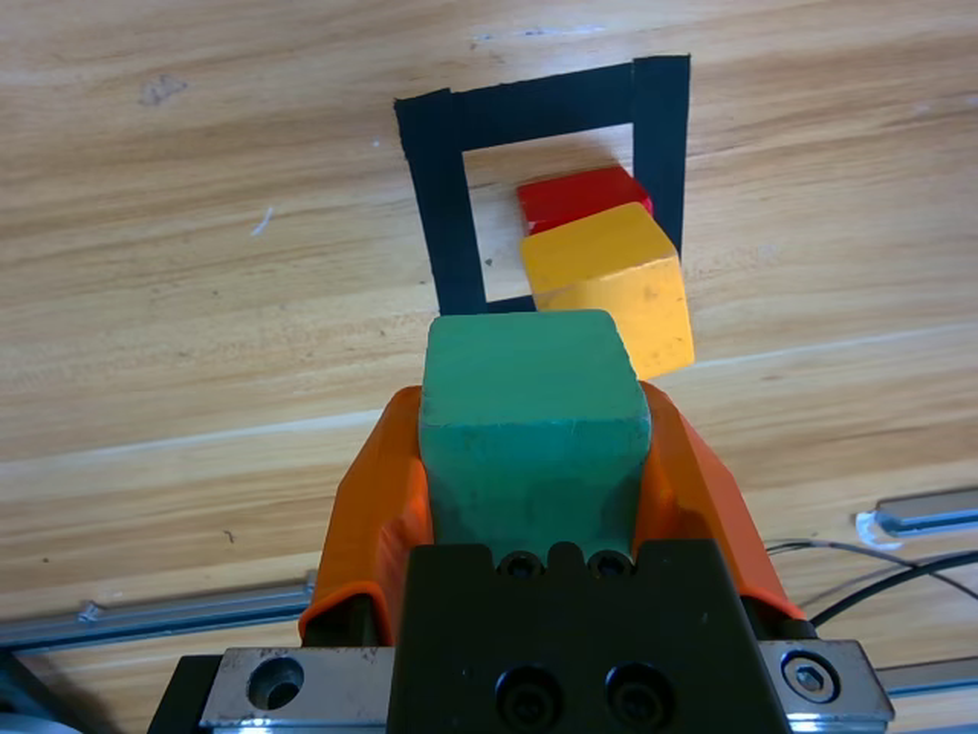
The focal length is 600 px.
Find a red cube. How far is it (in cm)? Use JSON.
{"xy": [582, 198], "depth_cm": 20.4}
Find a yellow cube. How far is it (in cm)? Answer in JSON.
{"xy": [607, 288], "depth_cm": 16.3}
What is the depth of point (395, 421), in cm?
12.1
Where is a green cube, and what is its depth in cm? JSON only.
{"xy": [529, 428], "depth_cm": 10.7}
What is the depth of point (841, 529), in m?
0.350
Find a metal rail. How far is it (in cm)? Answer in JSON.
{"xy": [170, 610], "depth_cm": 34.5}
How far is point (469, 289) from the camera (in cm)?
24.9
